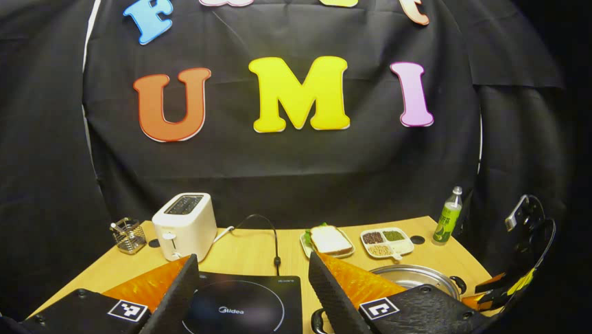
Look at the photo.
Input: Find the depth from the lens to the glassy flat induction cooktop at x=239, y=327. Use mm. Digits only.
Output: 269
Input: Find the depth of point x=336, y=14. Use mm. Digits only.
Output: 647
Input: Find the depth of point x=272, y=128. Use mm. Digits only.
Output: 731
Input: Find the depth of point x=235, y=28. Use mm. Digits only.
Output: 624
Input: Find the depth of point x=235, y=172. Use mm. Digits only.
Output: 744
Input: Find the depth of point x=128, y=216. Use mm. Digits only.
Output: 716
